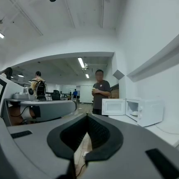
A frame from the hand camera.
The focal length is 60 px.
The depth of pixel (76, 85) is 5.0 m.
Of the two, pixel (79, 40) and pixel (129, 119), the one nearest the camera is pixel (129, 119).
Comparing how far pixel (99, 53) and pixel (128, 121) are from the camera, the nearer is pixel (128, 121).
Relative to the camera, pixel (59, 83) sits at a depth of 4.9 m.
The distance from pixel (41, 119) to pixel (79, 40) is 2.1 m.
